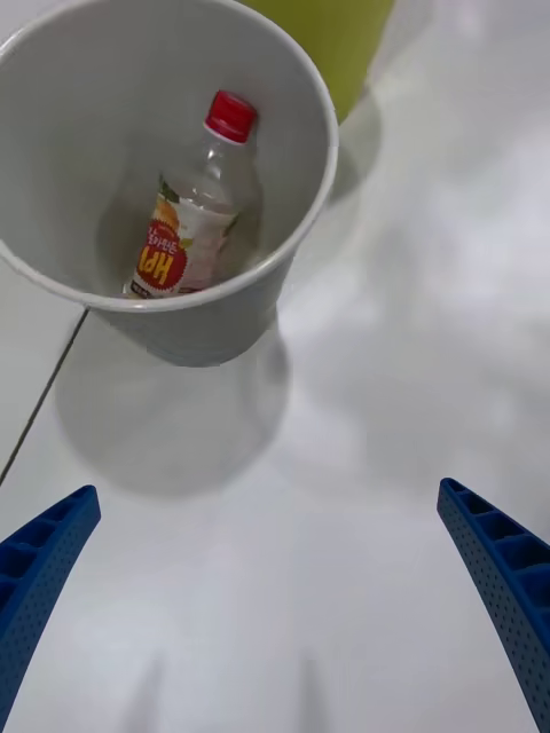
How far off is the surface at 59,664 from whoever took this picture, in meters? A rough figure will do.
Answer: approximately 0.38 meters
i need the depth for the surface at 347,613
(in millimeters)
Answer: approximately 405 millimeters
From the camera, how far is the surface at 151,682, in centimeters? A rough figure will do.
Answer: approximately 38 centimeters
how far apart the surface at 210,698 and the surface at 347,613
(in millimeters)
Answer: approximately 138 millimeters
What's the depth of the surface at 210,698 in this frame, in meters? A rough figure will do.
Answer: approximately 0.38 meters
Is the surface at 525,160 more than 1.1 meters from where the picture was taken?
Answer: no
